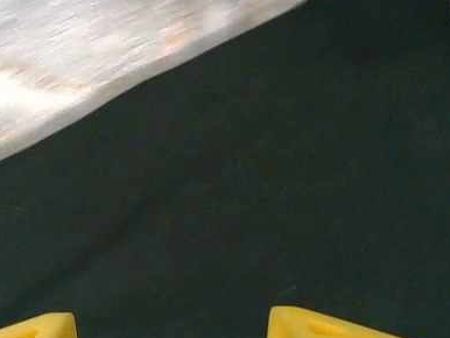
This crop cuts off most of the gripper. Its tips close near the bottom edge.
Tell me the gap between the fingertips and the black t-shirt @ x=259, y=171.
About 90 millimetres

